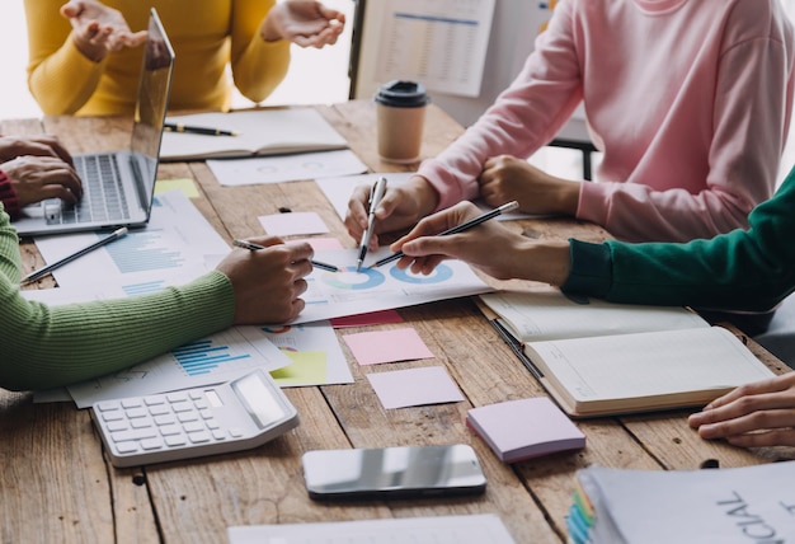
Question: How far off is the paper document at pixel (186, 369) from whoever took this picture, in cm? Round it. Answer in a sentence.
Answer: From where the picture was taken, the paper document at pixel (186, 369) is about 131cm away.

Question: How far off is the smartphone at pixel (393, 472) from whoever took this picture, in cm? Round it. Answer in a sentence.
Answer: From where the picture was taken, the smartphone at pixel (393, 472) is about 118cm away.

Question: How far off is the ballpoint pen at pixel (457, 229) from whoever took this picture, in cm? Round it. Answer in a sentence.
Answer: From where the picture was taken, the ballpoint pen at pixel (457, 229) is about 150cm away.

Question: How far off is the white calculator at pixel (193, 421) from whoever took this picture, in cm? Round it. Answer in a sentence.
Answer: From where the picture was taken, the white calculator at pixel (193, 421) is about 122cm away.

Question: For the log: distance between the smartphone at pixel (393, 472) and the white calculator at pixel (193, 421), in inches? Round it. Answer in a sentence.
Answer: The actual distance between the smartphone at pixel (393, 472) and the white calculator at pixel (193, 421) is close to 7in.

